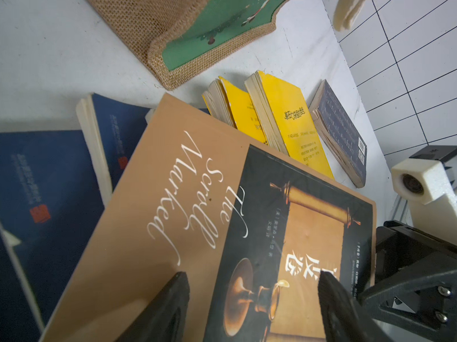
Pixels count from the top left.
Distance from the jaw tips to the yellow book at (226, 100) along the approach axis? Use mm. 114 millimeters
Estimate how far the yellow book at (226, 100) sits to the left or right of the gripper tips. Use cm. 1.9 centimeters to the left
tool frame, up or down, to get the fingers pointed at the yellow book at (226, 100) up
